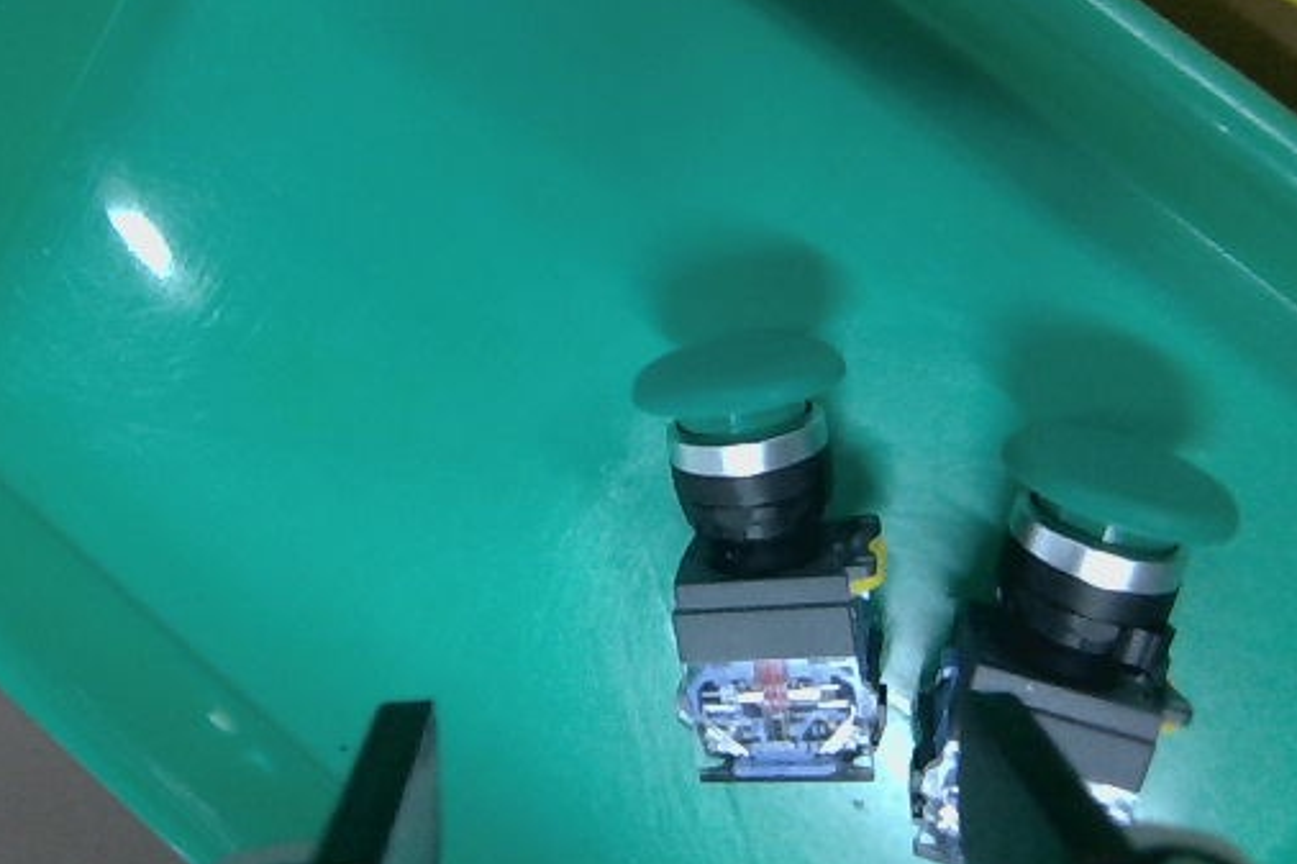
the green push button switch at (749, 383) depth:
204 mm
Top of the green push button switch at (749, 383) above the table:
36 mm
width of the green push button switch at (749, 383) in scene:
36 mm
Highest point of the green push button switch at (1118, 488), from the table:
36 mm
